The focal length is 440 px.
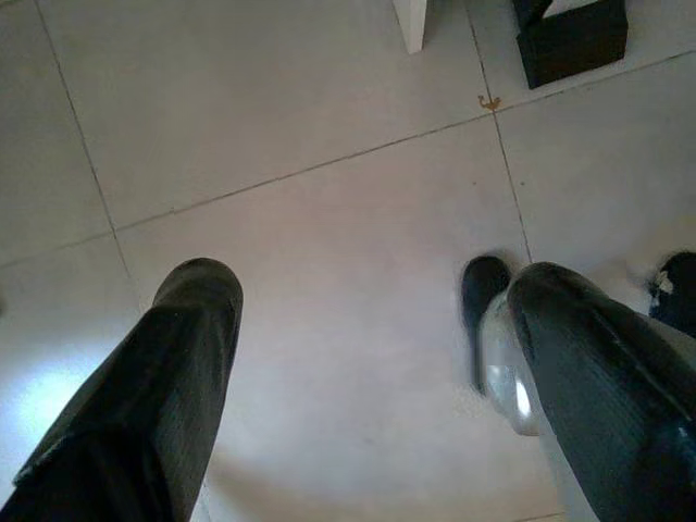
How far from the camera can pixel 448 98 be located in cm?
58.3

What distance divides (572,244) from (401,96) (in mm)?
301

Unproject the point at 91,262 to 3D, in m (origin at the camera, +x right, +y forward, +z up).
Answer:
(-0.394, 0.663, -0.002)

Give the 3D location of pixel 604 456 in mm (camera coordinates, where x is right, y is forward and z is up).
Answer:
(40, 69, -31)

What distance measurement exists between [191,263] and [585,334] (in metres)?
0.082

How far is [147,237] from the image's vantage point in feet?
2.119

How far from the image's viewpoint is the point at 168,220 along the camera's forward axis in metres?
0.639

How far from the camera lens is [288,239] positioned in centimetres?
62.0

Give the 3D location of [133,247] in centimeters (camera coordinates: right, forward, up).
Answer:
(-32.5, 65.1, 2.0)

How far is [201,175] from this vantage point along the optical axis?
0.625 meters

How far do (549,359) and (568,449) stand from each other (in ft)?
0.054

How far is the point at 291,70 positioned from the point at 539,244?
40.9cm

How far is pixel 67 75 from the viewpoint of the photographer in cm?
63.6

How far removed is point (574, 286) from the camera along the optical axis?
0.083m

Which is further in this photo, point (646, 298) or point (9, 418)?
point (9, 418)

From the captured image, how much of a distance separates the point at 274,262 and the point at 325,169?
0.489ft

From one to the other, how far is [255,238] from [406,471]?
0.408 metres

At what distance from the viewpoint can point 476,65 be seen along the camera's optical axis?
0.574m

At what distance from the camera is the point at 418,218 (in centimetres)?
60.4

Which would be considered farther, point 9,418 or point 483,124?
point 9,418

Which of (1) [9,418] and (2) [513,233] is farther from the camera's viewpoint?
(1) [9,418]
